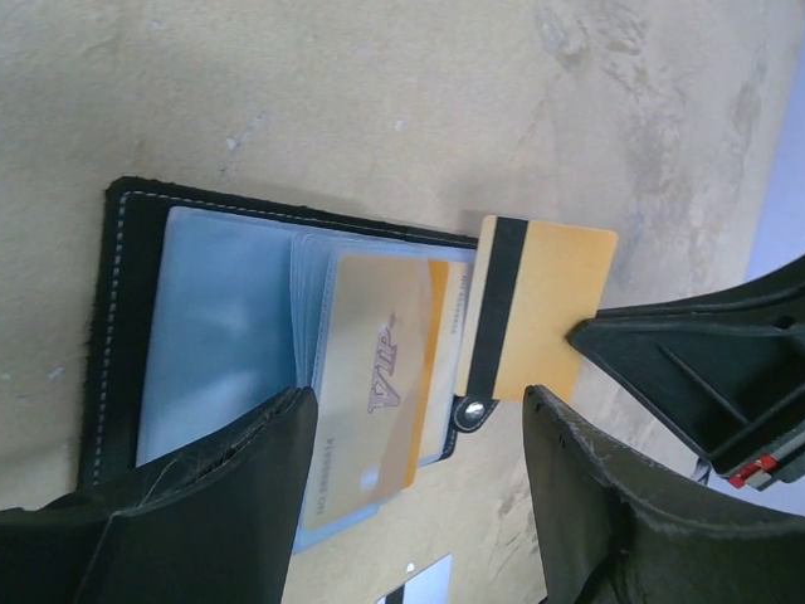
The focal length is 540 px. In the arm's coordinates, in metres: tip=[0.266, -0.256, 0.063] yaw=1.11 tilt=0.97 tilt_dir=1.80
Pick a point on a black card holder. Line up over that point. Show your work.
Black card holder: at (138, 200)
Spot straight below the gripper: (327, 361)
Error right in the image ~ -0.045 m
Error up in the image ~ 0.053 m
Image right, in the arm's axes = (cos(yaw), sin(yaw)) = (cos(1.11), sin(1.11)) = (0.445, 0.896)
Image up, in the arm's axes = (-sin(yaw), cos(yaw)) = (-0.896, 0.445)
Move = error right * image right + error up * image up = -0.045 * (0.445, 0.896) + 0.053 * (-0.896, 0.445) = (-0.068, -0.017) m
Target = tip + move = (0.266, -0.256) + (-0.068, -0.017) = (0.198, -0.273) m
Distance to move = sqrt((-0.068)**2 + (-0.017)**2) = 0.070 m
Lined up before the move (within 0.02 m)? 0.070 >= 0.02, so no
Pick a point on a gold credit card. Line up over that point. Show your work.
Gold credit card: at (372, 351)
Spot straight below the gripper: (327, 361)
Error right in the image ~ 0.020 m
Error up in the image ~ -0.002 m
Image right, in the arm's axes = (cos(yaw), sin(yaw)) = (cos(1.11), sin(1.11)) = (0.445, 0.896)
Image up, in the arm's axes = (-sin(yaw), cos(yaw)) = (-0.896, 0.445)
Move = error right * image right + error up * image up = 0.020 * (0.445, 0.896) + (-0.002) * (-0.896, 0.445) = (0.011, 0.017) m
Target = tip + move = (0.266, -0.256) + (0.011, 0.017) = (0.277, -0.239) m
Distance to move = sqrt(0.011**2 + 0.017**2) = 0.02025 m
Lined up before the move (within 0.02 m)? 0.02025 >= 0.02, so no
